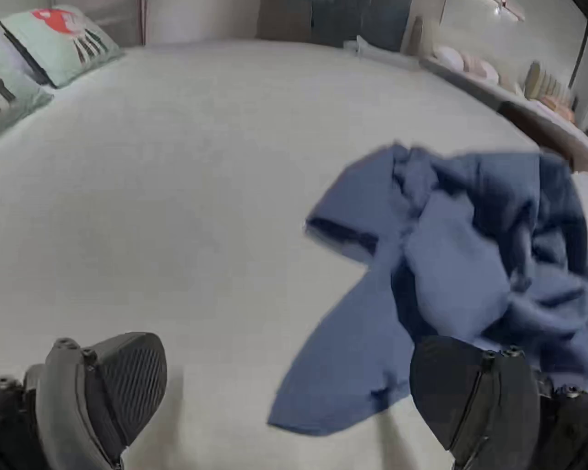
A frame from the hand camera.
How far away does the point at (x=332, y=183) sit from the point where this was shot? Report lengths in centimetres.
24 centimetres
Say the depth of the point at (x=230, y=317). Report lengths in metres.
0.15 metres
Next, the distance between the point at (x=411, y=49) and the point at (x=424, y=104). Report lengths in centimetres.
266 centimetres
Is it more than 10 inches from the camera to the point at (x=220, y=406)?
No
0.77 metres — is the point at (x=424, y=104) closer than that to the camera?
Yes
